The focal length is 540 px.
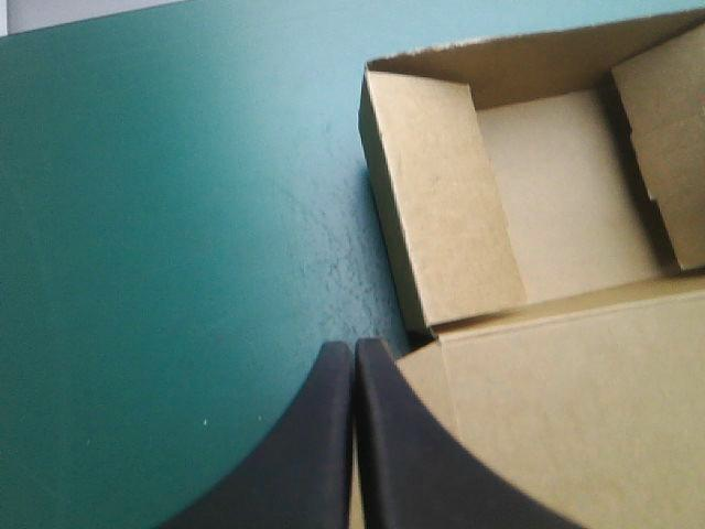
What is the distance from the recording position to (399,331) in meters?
0.439

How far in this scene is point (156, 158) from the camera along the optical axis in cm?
50.7

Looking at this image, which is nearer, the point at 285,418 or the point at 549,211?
the point at 285,418

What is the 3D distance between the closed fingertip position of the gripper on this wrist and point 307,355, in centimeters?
32.1

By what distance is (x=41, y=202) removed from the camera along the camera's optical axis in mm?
491

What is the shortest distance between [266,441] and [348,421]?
0.064ft

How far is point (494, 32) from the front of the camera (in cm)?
56.0

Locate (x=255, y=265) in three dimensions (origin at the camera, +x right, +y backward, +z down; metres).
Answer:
(-0.079, -0.463, 0.024)

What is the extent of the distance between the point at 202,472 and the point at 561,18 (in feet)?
1.775

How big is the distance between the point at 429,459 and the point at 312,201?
0.421 metres

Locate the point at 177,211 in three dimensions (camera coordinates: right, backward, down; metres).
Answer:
(-0.151, -0.485, -0.023)

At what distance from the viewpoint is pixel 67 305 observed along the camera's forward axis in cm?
45.3

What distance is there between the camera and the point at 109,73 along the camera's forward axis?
54.6cm

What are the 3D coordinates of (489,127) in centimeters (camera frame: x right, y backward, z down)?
(13.3, -51.5, -10.4)

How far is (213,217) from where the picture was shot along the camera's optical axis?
48.2 cm

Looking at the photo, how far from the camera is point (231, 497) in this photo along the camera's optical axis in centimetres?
6.4

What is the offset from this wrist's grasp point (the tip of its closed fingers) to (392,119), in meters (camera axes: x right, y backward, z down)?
(0.029, -0.255, -0.113)

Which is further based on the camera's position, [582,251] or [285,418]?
[582,251]

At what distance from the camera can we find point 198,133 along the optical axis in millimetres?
517

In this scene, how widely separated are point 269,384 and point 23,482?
0.188m

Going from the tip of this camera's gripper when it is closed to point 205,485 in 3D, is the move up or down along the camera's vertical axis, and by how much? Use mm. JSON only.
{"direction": "down", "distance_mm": 148}

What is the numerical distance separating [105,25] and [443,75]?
14.59 inches

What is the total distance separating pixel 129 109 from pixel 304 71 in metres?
0.173

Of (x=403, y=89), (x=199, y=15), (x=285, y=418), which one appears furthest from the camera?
(x=199, y=15)

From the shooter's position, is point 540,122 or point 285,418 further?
point 540,122

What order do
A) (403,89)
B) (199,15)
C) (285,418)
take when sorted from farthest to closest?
(199,15) → (403,89) → (285,418)

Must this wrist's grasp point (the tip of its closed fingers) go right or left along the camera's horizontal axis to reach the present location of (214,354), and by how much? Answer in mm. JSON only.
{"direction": "left", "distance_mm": 108}
